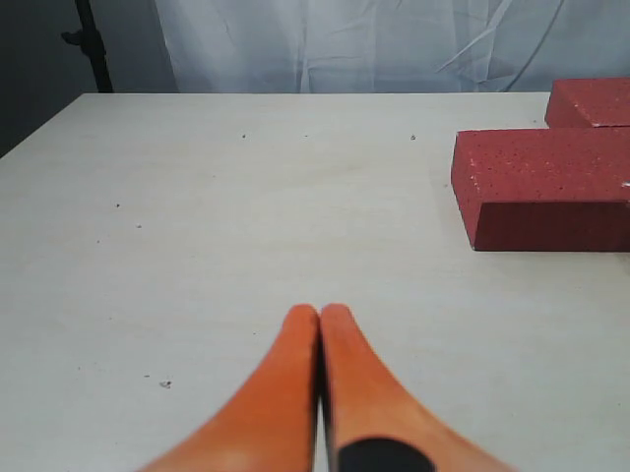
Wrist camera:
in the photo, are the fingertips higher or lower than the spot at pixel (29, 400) higher
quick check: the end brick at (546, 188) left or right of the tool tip right
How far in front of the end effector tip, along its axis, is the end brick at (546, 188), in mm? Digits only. 257
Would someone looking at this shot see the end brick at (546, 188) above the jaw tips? yes
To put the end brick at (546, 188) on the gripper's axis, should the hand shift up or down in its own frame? down
